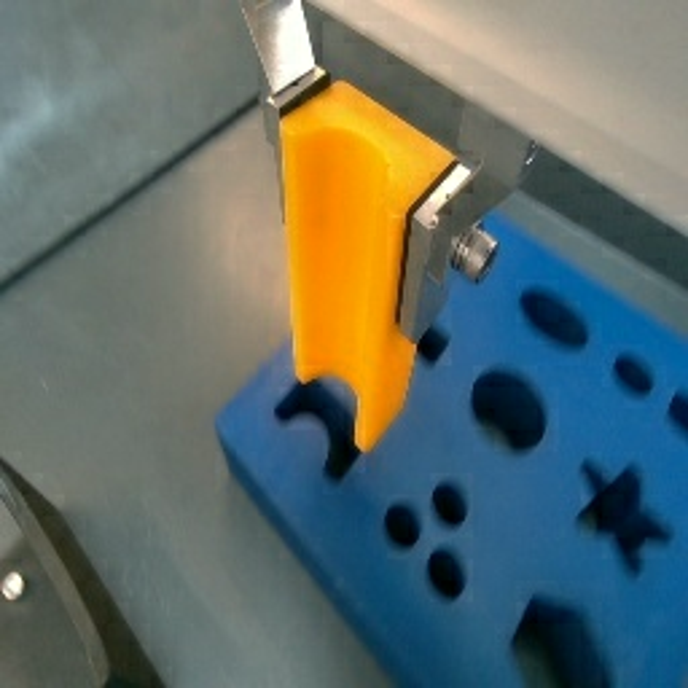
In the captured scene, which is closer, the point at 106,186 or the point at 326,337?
the point at 326,337

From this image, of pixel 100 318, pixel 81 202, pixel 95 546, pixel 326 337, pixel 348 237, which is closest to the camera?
pixel 348 237

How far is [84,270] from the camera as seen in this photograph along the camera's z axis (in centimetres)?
35.1

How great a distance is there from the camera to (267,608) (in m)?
0.23

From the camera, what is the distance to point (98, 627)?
17.7 cm

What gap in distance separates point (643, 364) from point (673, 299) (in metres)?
0.13

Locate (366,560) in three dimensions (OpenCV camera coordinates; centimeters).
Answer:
(1.4, 7.7, 19.7)

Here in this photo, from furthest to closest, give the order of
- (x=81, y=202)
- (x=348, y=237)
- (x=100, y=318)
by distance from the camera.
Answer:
(x=81, y=202), (x=100, y=318), (x=348, y=237)

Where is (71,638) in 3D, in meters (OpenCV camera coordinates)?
(-0.143, 0.119, 0.224)

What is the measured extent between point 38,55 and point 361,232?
37.9cm

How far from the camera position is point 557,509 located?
0.21 meters

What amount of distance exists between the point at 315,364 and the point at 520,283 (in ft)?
0.56

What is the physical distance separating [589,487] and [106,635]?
0.774 feet

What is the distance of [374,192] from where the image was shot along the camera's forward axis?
0.12 meters

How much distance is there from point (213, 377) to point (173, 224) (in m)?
0.14

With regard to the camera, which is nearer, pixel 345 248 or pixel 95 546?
pixel 345 248

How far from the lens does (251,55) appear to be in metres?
0.46

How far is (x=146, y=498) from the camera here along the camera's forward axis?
0.26 metres

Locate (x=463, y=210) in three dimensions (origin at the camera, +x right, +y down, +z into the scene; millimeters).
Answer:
(31, -24, 101)

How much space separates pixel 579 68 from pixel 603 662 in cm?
19.4

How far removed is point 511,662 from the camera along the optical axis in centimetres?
17.8

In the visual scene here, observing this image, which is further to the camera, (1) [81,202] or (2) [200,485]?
(1) [81,202]

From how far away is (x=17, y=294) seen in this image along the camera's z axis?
339 mm
